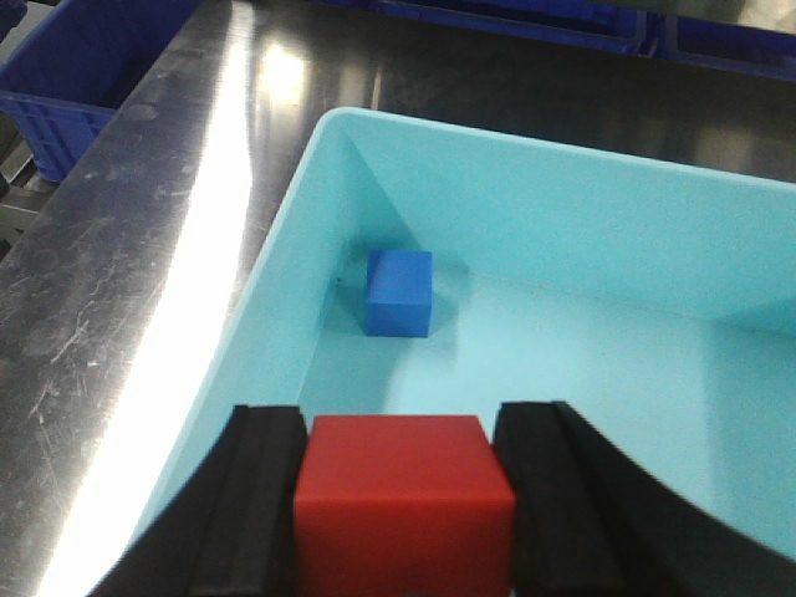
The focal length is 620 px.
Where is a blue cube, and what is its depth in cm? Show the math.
Pixel: (398, 292)
Edges: (396, 336), (401, 249)
Apparent size = sqrt((401 - 396)^2 + (336 - 249)^2) = 87 px
True size: about 4.8 cm
Depth = focal length * true size / apparent size = 620 * 4.8 / 87 = 34.2 cm
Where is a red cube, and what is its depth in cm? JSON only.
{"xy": [404, 499], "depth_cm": 9.1}
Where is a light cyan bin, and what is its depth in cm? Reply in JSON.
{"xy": [597, 224], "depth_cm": 32.3}
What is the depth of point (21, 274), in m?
0.361
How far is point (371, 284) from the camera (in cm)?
32.3
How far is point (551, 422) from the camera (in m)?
0.102
